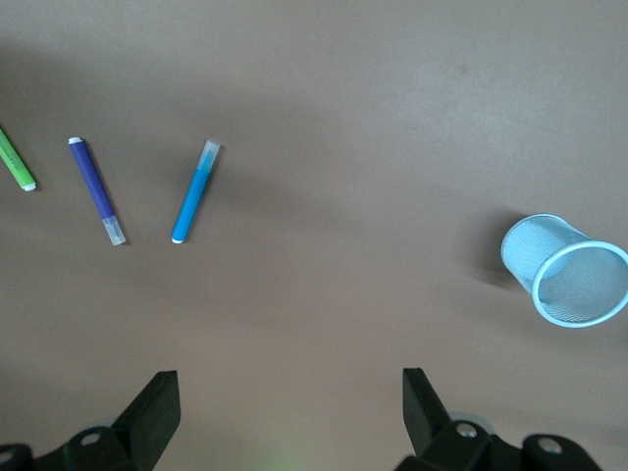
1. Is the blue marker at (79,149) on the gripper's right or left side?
left
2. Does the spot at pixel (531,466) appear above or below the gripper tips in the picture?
below
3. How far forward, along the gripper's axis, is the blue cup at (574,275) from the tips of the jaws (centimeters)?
24.8 cm
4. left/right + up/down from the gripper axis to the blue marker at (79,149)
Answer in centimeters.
left by 25.7 cm; up by 12.8 cm
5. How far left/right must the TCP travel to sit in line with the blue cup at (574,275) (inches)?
right by 11.7 in
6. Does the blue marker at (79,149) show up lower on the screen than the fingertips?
no
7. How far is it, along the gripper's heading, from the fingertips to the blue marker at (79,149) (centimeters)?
28.6 cm
